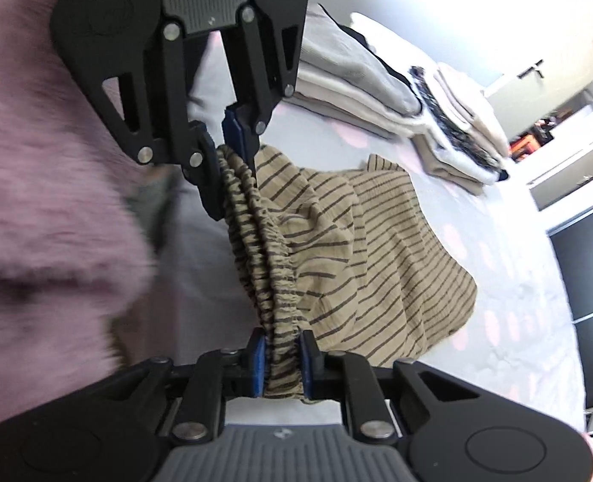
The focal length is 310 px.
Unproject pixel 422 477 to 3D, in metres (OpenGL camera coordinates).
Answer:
(0.022, -0.039, -0.040)

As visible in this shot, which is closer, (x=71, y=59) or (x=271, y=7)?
(x=71, y=59)

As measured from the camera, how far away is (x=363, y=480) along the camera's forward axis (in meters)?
0.04

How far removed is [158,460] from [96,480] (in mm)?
13

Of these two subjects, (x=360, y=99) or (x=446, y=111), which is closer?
(x=360, y=99)

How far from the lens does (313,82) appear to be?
415mm

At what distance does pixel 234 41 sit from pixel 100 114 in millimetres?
76

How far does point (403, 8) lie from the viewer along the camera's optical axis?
131.5 centimetres

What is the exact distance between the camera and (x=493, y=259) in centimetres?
63.9

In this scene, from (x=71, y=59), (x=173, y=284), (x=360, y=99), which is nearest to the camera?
(x=71, y=59)

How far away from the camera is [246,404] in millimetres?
249

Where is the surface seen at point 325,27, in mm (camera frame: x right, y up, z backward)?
(49, 348, -432)

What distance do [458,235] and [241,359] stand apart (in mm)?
584

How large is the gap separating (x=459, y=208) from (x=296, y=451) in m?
0.69

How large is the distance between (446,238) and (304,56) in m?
0.39

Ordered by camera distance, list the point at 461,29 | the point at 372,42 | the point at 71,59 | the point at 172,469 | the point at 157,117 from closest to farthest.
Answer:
1. the point at 172,469
2. the point at 71,59
3. the point at 157,117
4. the point at 372,42
5. the point at 461,29

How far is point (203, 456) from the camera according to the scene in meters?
0.04

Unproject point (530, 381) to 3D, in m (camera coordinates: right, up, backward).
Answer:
(0.572, -0.323, -0.556)

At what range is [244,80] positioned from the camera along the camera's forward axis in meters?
0.15

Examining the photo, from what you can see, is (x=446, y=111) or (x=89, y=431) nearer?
(x=89, y=431)

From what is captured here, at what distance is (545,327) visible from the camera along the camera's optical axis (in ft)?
2.43

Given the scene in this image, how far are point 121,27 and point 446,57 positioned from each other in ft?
6.79

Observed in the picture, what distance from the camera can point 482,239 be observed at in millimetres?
643
